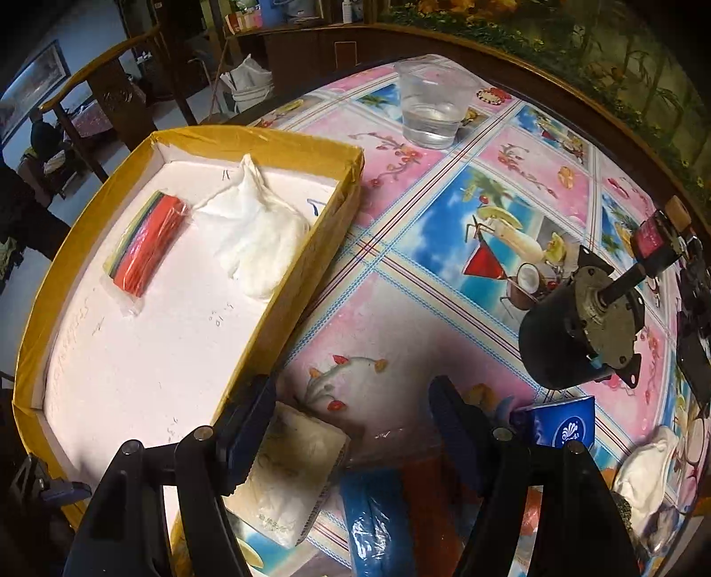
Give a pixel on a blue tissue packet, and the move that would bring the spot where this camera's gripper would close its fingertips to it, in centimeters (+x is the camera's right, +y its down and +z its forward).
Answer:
(563, 424), offset (10.9, 2.4, -2.9)

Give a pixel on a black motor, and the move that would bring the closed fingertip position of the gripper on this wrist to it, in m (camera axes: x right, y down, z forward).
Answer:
(582,328), offset (0.102, -0.027, -0.040)

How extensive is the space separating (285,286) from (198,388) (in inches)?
3.33

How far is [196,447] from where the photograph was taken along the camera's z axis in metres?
0.063

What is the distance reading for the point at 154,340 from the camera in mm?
147

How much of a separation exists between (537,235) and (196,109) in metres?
2.992

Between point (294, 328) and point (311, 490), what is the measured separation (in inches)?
3.51

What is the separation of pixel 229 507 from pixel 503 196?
0.941 feet

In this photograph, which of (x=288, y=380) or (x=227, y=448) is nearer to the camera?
(x=227, y=448)

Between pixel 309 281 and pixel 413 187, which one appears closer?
pixel 309 281

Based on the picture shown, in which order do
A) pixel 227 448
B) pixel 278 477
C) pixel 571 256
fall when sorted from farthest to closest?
pixel 571 256 → pixel 278 477 → pixel 227 448

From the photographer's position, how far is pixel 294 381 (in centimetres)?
14.3

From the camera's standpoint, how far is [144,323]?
15.2cm

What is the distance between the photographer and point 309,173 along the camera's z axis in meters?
0.184

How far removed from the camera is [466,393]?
0.136 meters

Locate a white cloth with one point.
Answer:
(645,479)

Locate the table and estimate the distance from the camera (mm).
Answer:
(445, 178), 202 mm

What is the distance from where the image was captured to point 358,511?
0.099m

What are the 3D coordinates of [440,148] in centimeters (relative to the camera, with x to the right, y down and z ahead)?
(8.6, -15.1, 22.0)

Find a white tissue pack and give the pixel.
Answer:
(288, 475)

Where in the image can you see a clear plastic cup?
[431,104]

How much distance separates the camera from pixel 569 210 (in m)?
0.191

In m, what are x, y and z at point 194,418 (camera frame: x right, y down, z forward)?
(-0.090, 0.065, 0.130)
